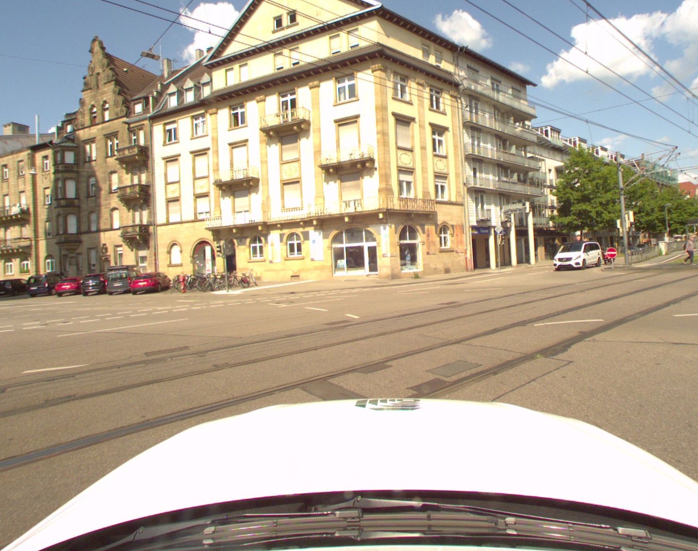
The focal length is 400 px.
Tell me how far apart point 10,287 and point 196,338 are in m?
40.3

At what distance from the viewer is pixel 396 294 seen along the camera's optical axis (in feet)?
53.4

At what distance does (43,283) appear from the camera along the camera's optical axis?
35.7 m

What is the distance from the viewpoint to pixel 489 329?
24.3 ft

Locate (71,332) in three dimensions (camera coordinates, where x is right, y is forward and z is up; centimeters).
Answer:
(-738, 1155, -149)

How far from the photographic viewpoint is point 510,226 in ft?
122

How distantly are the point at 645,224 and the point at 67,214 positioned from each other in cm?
8141

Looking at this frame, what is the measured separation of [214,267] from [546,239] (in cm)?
4593

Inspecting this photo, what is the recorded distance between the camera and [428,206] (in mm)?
28520

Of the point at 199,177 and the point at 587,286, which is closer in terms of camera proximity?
the point at 587,286

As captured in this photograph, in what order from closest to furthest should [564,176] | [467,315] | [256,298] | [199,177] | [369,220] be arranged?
[467,315], [256,298], [369,220], [199,177], [564,176]

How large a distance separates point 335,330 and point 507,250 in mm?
39302

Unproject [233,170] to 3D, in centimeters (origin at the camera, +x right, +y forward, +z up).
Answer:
(-936, 3320, 862)

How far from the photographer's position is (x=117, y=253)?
4084 cm

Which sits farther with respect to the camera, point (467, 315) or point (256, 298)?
point (256, 298)

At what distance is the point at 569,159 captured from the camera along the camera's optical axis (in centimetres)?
4531

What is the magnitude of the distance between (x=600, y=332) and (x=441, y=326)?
9.50 ft

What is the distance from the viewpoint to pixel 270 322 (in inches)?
401

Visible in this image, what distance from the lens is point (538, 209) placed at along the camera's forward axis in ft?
157

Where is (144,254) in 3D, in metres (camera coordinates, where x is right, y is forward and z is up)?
(-18.86, 38.95, 2.00)

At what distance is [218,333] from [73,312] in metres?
13.3

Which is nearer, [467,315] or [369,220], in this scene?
[467,315]

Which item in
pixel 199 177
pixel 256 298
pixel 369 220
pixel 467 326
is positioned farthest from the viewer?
pixel 199 177
